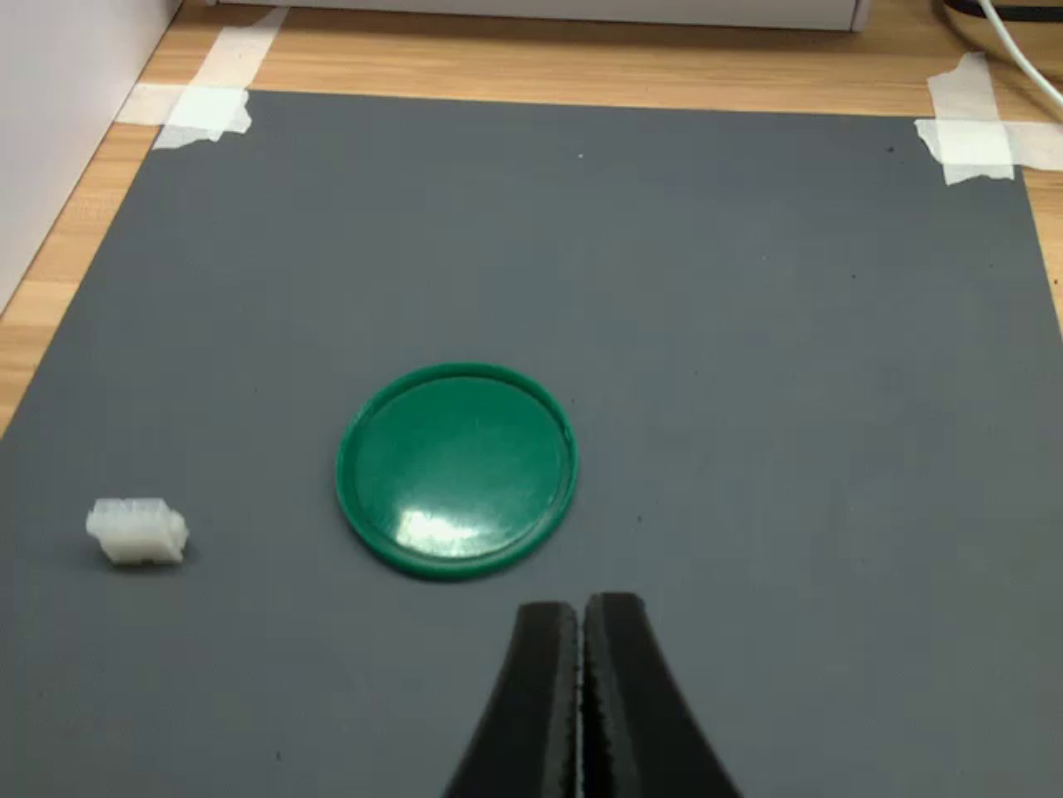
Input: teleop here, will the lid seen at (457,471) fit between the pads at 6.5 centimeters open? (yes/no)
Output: No
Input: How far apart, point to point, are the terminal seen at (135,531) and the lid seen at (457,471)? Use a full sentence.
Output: The vector from the terminal seen at (135,531) to the lid seen at (457,471) has a length of 10.8 centimeters.
